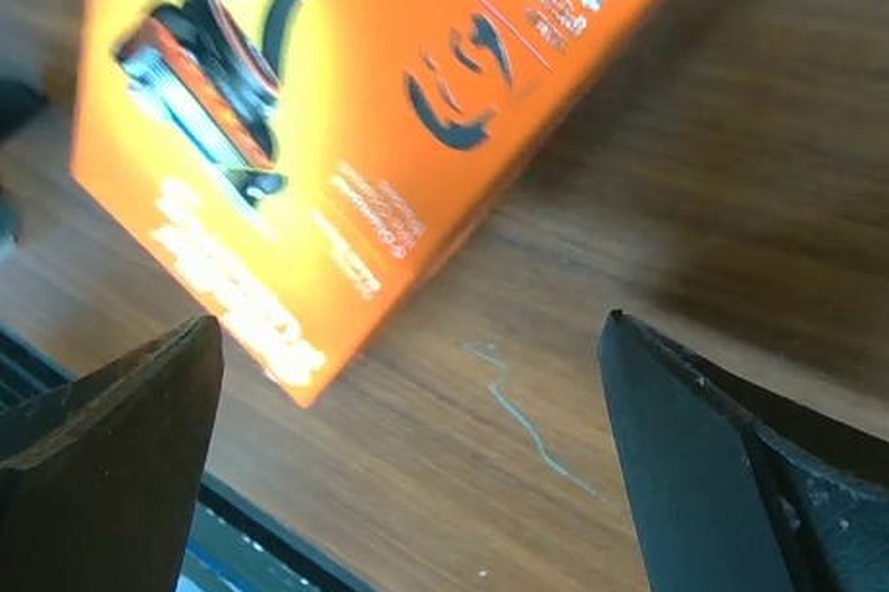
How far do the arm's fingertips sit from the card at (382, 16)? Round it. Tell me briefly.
Distance from the fingertips to the card at (382, 16): 0.06 meters.
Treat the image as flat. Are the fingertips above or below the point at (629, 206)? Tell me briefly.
In the image, the fingertips are below the point at (629, 206).
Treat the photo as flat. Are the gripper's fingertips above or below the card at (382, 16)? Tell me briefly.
In the photo, the gripper's fingertips are below the card at (382, 16).
